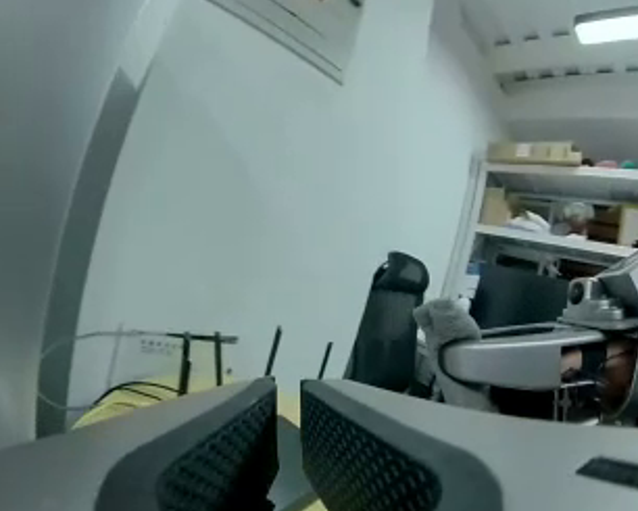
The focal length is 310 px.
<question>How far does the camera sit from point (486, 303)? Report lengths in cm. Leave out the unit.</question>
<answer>170.5</answer>
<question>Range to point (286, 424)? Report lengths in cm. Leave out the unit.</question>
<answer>57.7</answer>
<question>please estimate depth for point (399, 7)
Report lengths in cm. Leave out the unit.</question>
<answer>97.3</answer>
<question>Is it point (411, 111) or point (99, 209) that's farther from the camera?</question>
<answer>point (411, 111)</answer>
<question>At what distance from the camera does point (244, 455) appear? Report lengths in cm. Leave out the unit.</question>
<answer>8.6</answer>
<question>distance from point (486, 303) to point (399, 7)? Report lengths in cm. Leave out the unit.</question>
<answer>156.3</answer>
